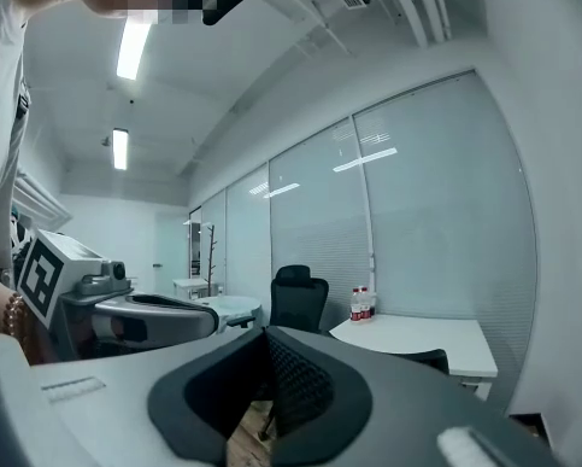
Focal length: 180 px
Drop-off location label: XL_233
Does the table at [419, 337] appear closer to the camera than the surface at [237, 133] in this picture? Return a boolean.
true
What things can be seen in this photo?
In view are a black office chair, white tables, bottles, a coat stand, glass partitions, ceiling lights, a black-and-white square marker and parts of a gripper.
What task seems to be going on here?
Someone seems to be handling gripper devices in an office, but the exact task isn't clear.
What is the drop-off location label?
XL_233
Work out how far the surface at [127, 205] is from the camera's viewpoint.
290 centimeters
i need the depth for the surface at [309, 209]
164 centimeters
Give me the range from the camera to the surface at [236, 251].
239 centimeters
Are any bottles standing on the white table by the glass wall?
Yes, there are bottles with red and white labels on it.
